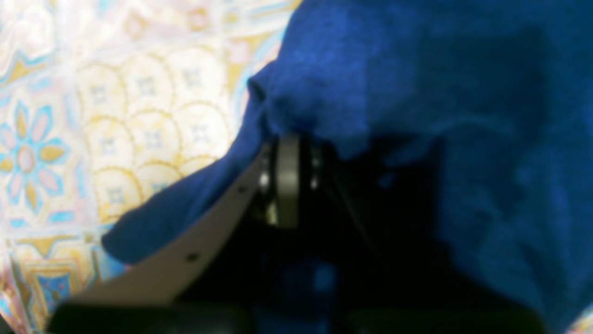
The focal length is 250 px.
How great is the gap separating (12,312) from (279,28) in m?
0.265

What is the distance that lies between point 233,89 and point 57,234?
0.149 metres

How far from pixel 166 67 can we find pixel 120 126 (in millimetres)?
44

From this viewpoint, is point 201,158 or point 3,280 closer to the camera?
point 201,158

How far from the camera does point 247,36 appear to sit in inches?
5.00

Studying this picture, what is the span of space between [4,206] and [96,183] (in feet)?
0.240

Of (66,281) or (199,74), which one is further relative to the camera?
(66,281)

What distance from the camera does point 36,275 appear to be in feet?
0.552

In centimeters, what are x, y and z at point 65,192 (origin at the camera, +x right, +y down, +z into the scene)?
(-14.2, 1.6, 15.4)

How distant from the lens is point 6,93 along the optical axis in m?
0.150

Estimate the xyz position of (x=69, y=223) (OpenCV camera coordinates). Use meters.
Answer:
(-0.143, 0.035, 0.158)

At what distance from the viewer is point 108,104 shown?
14.3cm

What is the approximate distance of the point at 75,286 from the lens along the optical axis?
0.165m

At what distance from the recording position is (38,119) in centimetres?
15.0

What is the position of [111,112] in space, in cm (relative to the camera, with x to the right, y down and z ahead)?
(-10.5, -3.1, 14.3)

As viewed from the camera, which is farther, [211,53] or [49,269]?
[49,269]

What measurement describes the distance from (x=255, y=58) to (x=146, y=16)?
6.3 centimetres

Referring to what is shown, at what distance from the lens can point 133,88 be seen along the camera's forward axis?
0.457 feet

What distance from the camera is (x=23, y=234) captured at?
0.164 metres

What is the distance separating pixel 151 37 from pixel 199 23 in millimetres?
28

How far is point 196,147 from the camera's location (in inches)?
5.50
